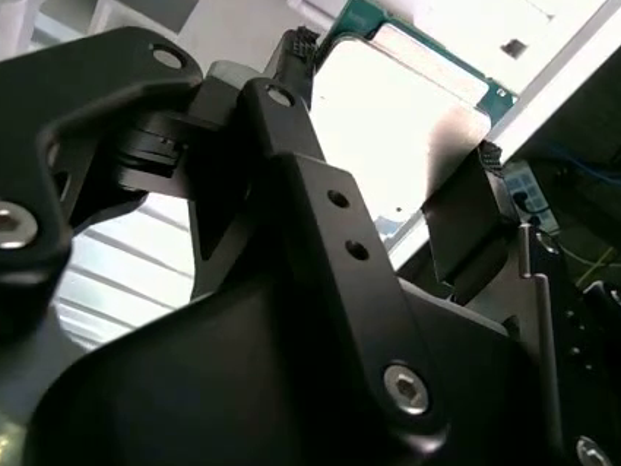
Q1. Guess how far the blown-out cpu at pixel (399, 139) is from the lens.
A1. About 15.5 cm.

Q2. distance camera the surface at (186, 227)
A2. About 36.9 cm.

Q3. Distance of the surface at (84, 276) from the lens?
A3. About 40.3 cm.

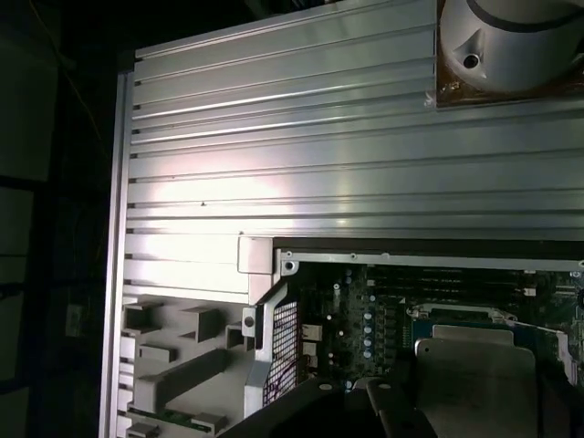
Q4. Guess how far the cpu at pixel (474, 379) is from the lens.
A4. About 14.9 cm.

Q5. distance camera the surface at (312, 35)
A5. About 44.4 cm.

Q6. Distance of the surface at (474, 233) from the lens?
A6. About 35.4 cm.

